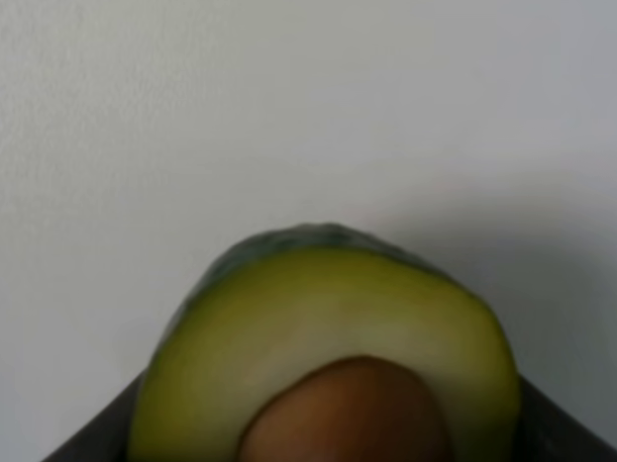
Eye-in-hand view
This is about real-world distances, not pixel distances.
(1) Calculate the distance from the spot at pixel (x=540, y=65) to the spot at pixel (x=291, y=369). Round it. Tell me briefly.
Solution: Somewhere around 0.08 metres.
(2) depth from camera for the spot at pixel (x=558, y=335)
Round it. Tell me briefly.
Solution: Roughly 0.13 metres.
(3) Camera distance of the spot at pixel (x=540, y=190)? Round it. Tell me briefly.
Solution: Roughly 0.12 metres.
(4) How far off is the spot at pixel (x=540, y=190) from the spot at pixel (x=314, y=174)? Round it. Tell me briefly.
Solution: approx 0.05 metres
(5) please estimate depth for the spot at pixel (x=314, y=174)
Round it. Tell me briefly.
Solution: Approximately 0.12 metres.
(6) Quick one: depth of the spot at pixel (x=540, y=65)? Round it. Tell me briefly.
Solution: Estimated at 0.12 metres.
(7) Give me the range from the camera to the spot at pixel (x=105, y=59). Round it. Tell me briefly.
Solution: Estimated at 0.12 metres.
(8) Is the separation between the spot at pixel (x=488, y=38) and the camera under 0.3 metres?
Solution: Yep
